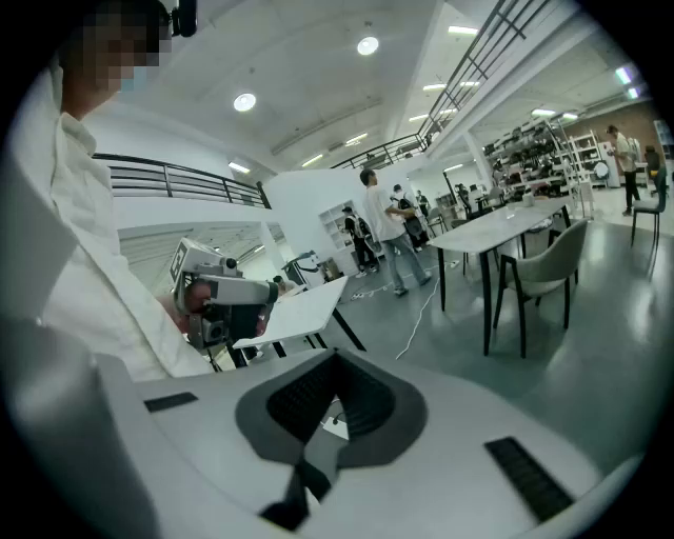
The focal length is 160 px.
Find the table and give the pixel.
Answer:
(500, 226)

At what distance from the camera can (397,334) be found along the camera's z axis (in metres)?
1.388

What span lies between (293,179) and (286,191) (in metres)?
0.364

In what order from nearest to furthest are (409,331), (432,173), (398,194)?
(409,331) < (398,194) < (432,173)

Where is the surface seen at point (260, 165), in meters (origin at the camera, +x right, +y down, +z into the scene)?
(-2.683, -3.530, 4.503)

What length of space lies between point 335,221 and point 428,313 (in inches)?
129.60

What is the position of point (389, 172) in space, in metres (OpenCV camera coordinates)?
(1.340, -2.621, 3.772)

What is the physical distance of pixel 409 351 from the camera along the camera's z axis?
113.1 cm

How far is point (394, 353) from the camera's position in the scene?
118.7 centimetres

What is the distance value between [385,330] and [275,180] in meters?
4.594

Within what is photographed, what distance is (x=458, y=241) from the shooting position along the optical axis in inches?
33.09

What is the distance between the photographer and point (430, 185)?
5.329 metres

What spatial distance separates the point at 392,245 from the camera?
6.793ft

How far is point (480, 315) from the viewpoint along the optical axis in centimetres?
103.2

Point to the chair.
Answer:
[553,264]

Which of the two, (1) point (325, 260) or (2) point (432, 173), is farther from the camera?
(2) point (432, 173)

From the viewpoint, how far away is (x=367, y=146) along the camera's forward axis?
6.590 m

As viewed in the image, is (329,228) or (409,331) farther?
(329,228)

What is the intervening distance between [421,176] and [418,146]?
113.6 cm
